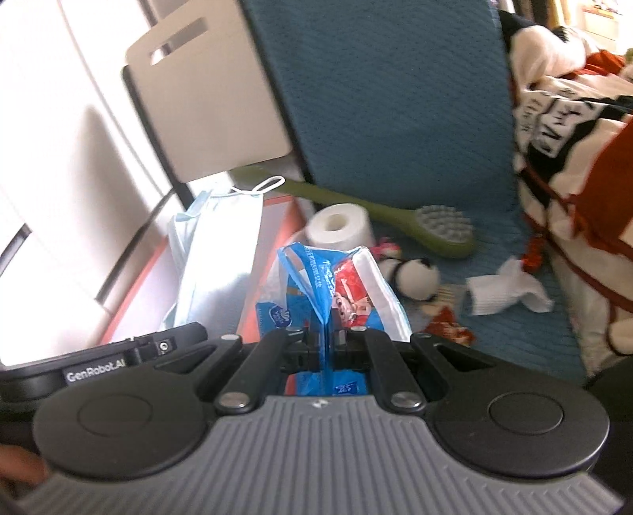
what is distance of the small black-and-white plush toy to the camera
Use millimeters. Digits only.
368
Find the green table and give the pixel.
green table not found
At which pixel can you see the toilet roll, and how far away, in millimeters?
(x=341, y=226), 442 millimeters
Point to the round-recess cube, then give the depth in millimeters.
not in view
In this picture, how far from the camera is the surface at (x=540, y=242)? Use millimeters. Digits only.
344
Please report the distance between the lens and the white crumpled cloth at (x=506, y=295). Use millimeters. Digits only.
324
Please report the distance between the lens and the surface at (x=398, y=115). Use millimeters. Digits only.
401
